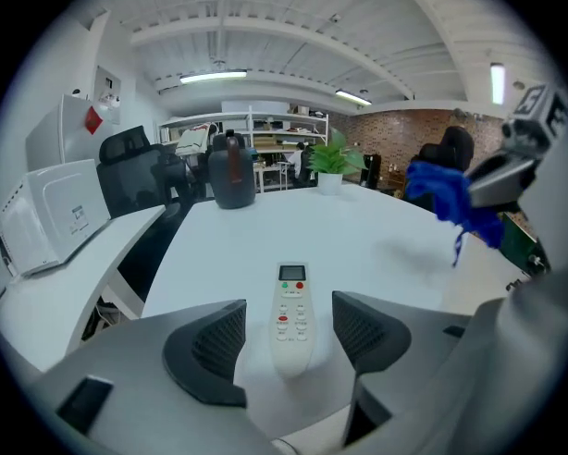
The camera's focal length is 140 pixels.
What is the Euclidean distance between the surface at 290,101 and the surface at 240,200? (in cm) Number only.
424.6

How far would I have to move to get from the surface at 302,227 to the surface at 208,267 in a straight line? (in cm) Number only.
20.4

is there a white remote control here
Yes.

